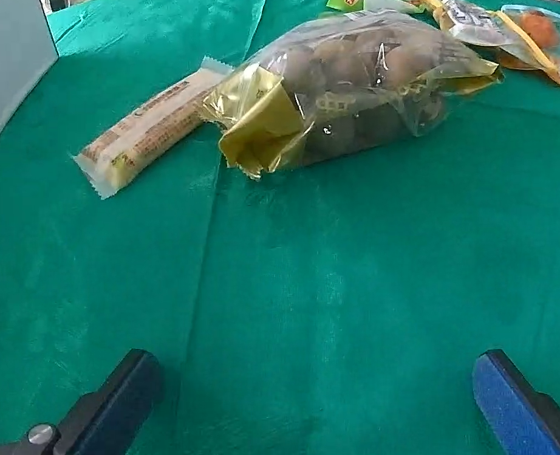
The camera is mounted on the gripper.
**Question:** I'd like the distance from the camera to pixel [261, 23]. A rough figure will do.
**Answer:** approximately 0.27 m

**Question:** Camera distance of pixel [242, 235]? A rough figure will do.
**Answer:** approximately 0.14 m

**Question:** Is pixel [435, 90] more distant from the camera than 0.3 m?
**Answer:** no

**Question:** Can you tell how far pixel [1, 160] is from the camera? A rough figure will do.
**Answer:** approximately 0.20 m

